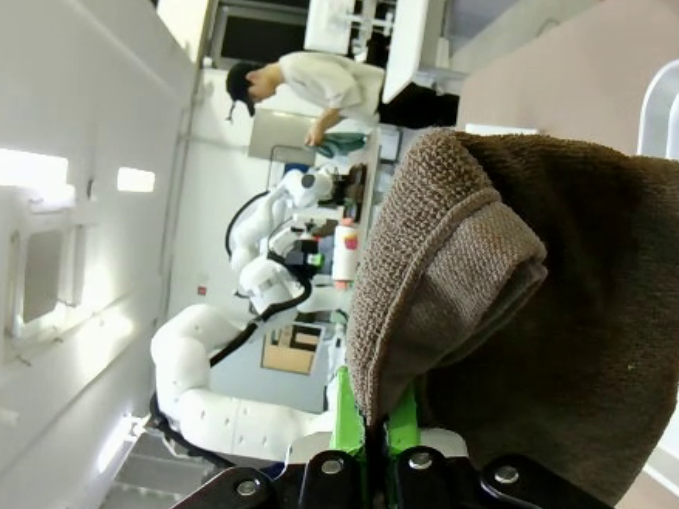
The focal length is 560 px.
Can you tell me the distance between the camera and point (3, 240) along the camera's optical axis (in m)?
2.445

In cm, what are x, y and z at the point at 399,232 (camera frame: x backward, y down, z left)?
(-12.2, -0.5, -1.3)

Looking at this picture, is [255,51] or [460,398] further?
[255,51]

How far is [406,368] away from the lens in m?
0.123

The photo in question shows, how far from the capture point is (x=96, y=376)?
3.917 metres

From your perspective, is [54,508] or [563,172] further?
[54,508]

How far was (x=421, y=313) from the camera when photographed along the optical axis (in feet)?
0.395

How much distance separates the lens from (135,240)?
465.3cm

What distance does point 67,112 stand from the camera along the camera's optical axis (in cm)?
298.7

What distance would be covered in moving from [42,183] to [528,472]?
3.213m

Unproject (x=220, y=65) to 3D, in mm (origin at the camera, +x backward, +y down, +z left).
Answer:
(-6028, -2112, 1351)

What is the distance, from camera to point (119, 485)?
4115 mm

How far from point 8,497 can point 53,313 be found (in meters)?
1.147

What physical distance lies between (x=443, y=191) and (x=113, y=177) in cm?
422.1

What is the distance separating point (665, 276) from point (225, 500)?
0.429ft

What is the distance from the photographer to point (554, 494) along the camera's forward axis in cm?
9.0

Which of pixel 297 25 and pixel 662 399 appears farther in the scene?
pixel 297 25

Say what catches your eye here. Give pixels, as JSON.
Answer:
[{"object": "brown cloth", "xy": [540, 297]}]
